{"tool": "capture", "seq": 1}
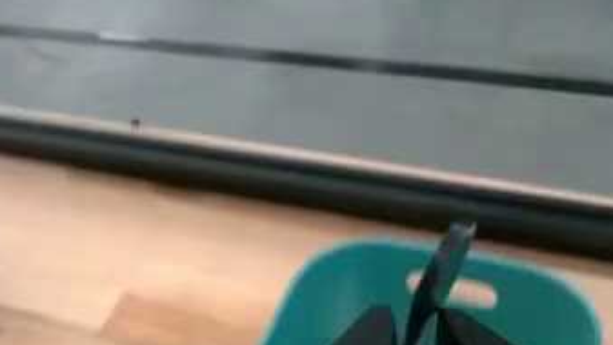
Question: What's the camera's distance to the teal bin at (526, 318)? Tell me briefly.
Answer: I'd estimate 0.20 m.

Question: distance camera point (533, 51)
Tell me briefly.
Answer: The depth is 1.92 m.

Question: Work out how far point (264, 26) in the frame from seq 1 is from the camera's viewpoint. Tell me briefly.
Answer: Somewhere near 2.27 m.

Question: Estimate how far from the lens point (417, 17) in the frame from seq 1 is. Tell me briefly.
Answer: Close to 2.18 m.

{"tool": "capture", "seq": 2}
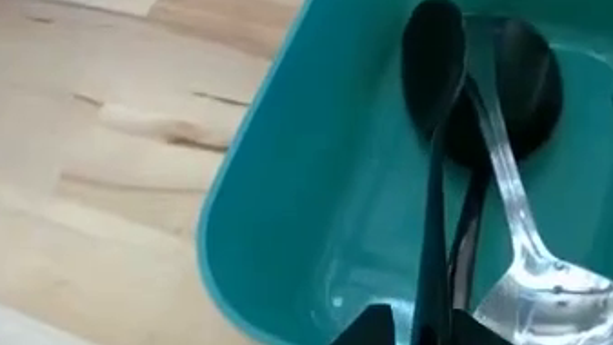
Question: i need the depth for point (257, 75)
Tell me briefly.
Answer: I'd say 0.24 m.

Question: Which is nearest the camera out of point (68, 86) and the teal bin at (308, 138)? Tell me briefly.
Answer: Closer: the teal bin at (308, 138)

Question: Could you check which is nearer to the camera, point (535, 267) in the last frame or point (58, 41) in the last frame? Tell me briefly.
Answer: Point (535, 267) in the last frame, by the look of it.

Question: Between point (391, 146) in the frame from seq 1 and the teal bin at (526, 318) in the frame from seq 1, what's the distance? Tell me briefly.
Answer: I'd say 1.48 m.

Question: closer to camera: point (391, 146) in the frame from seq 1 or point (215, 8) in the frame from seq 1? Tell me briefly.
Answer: Closer: point (391, 146) in the frame from seq 1

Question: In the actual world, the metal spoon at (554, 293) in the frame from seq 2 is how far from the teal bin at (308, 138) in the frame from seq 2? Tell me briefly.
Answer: Somewhere around 0.08 m.

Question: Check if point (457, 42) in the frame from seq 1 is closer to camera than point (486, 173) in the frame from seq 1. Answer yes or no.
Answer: no

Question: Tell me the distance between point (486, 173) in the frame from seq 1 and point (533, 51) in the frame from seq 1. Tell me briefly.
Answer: Estimated: 0.63 m.

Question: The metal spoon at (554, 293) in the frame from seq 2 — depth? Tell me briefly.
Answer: About 0.11 m.

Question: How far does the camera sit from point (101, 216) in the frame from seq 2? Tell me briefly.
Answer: Estimated at 0.22 m.

